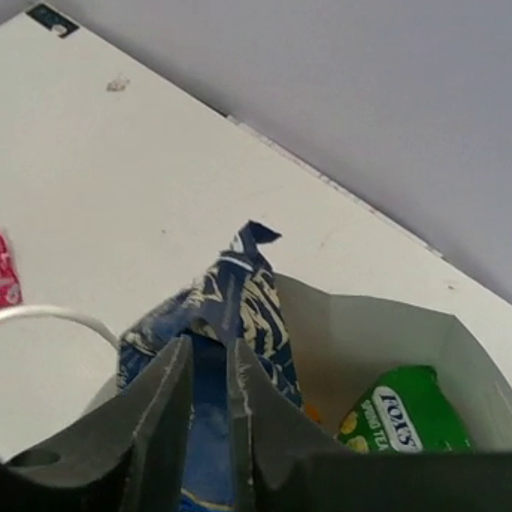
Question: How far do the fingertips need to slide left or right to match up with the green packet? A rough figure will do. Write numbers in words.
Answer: right by nine centimetres

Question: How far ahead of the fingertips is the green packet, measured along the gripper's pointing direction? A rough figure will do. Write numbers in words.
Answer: six centimetres

